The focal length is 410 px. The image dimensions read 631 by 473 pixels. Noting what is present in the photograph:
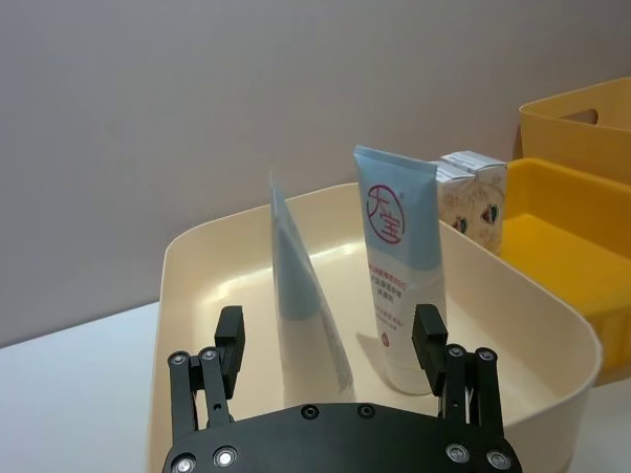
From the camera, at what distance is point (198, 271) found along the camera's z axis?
0.462 meters

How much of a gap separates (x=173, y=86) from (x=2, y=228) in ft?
0.738

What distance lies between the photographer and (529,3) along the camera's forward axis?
47.2cm

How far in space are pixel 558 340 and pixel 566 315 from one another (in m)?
0.020

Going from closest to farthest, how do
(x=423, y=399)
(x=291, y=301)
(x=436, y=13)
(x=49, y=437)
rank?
1. (x=291, y=301)
2. (x=423, y=399)
3. (x=49, y=437)
4. (x=436, y=13)

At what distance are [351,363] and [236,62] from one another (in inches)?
12.21

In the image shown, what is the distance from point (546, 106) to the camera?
1.719 feet

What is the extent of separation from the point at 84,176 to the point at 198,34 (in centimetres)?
18.2

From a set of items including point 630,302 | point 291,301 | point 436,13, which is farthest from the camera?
point 436,13

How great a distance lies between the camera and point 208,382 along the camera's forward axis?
146mm

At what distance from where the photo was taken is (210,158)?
445mm

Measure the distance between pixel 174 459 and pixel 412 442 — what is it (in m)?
0.066

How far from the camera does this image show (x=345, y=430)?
11.7cm

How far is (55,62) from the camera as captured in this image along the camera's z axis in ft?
1.224

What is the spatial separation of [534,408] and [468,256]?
0.388 feet

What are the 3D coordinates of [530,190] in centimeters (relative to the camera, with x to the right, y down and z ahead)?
(25.4, -5.4, 48.5)

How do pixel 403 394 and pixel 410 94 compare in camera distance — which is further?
pixel 410 94

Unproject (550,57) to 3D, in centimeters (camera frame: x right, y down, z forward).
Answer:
(29.0, -22.1, 50.5)

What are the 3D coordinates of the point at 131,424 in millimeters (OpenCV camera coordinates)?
(-151, 154, 333)

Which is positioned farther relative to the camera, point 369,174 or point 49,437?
point 49,437

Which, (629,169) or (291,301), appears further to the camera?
(629,169)

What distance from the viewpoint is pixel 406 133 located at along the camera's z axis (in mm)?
494

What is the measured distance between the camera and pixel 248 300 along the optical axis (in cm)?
45.4
